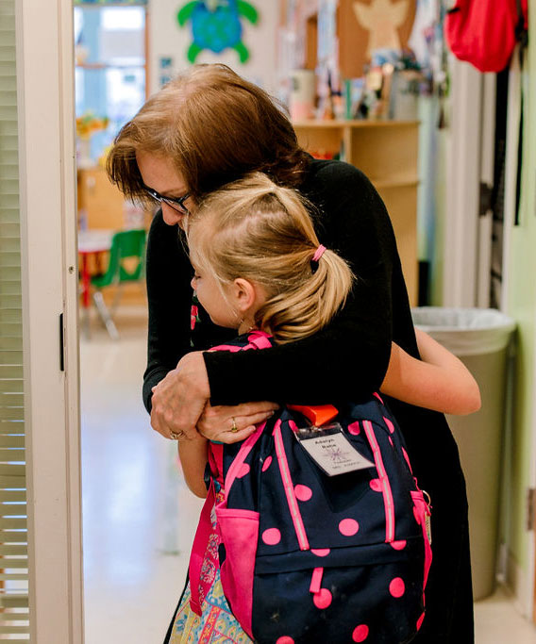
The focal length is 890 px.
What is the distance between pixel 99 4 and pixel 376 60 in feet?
18.8

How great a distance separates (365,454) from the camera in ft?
3.99

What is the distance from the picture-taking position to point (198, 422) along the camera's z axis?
125 centimetres

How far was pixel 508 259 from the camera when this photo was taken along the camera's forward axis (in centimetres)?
309

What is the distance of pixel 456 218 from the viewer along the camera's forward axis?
376cm

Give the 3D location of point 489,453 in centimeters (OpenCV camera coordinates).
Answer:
(70, 42, 281)

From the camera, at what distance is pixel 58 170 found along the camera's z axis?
1.45m

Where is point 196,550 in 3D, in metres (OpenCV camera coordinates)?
(-0.11, 0.36, 1.38)

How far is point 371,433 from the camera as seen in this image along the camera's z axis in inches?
48.6

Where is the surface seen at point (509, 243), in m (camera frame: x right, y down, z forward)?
(0.84, -0.27, 3.08)

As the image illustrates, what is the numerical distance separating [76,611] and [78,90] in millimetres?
8718

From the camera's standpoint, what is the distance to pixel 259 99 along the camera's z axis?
1.33 metres

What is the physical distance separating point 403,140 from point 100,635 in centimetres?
277

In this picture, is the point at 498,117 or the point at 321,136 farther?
the point at 321,136

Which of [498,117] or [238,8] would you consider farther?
[238,8]

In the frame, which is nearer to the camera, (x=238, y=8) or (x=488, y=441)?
(x=488, y=441)

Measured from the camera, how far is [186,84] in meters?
1.32

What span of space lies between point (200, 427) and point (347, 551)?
0.27 m

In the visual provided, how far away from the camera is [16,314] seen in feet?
5.12

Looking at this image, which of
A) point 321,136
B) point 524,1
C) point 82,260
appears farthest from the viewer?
point 82,260

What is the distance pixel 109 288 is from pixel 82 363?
9.61 feet

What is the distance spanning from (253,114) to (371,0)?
372 cm

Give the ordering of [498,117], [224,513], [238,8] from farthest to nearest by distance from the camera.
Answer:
[238,8] > [498,117] > [224,513]
